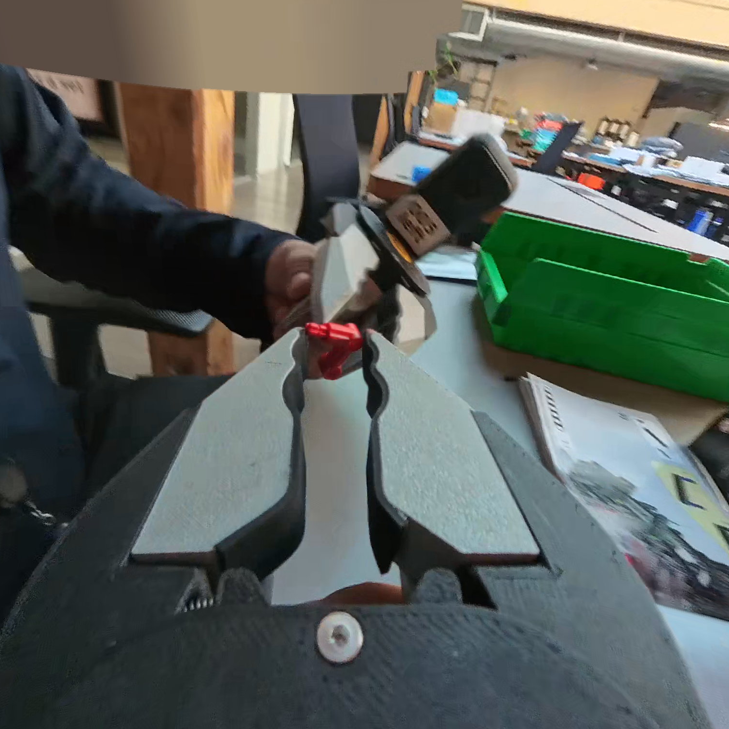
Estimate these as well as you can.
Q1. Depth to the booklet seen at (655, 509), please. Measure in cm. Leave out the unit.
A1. 26.9

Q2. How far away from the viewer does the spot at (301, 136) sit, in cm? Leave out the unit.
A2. 108.8

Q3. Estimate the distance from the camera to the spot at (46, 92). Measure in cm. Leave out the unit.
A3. 30.3

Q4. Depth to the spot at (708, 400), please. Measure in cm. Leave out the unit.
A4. 43.7

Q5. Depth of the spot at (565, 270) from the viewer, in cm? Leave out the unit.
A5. 37.1

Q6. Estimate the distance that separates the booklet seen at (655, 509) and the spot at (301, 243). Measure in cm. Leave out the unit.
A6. 30.6

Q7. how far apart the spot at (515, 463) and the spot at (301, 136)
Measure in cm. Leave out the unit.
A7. 122.3

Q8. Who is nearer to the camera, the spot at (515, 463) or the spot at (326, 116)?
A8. spot at (515, 463)

